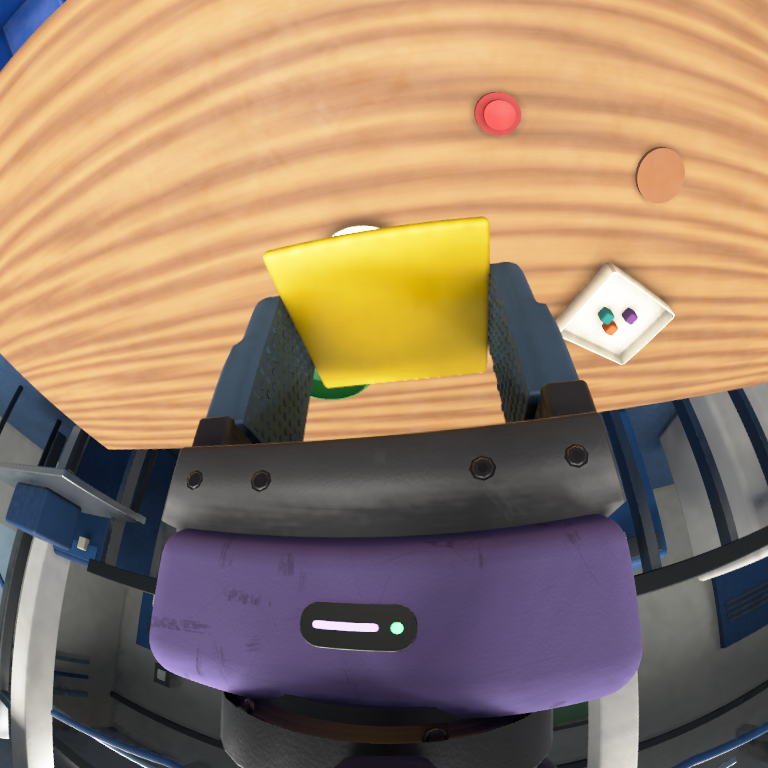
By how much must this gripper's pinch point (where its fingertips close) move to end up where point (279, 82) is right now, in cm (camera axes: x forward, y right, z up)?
(13.9, -10.8, 28.2)

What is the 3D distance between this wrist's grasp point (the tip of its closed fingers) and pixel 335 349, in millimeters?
25

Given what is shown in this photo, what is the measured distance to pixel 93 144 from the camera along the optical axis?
28.1 cm

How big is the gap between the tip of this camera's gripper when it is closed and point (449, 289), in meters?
0.025

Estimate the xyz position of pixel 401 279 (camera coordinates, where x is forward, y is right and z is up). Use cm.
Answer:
(11.1, 0.5, 3.3)

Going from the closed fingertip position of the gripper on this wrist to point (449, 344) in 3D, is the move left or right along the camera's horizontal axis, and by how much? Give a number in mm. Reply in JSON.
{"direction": "right", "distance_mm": 22}

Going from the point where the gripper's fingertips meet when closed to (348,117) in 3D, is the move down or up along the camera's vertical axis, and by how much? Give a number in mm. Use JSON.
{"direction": "up", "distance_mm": 252}

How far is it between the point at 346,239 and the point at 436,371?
6.8cm

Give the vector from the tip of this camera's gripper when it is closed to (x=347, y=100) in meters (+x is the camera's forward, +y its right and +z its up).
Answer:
(0.160, -0.040, 0.264)

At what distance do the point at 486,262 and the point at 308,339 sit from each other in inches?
2.73

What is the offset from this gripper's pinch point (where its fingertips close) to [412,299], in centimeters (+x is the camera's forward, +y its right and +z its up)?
(-1.2, 0.7, 0.4)

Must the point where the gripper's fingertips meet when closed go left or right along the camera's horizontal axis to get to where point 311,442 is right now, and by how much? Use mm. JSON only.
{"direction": "left", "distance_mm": 17}

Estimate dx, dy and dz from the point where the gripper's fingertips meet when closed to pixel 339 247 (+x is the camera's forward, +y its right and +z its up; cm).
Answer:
(-2.7, -1.6, 1.7)

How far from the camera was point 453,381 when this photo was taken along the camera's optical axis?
649 mm

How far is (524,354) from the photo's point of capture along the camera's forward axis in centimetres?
8.4

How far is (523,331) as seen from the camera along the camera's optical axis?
0.088m

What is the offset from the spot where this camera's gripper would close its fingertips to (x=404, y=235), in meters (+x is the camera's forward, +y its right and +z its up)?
(-0.031, 0.003, 0.019)

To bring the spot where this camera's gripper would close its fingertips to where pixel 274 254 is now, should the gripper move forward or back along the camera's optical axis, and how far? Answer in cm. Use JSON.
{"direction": "back", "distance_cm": 2.5}

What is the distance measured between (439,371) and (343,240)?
0.068 metres

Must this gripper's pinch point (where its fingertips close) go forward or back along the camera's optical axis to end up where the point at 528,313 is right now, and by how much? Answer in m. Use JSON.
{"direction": "back", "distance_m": 0.038}
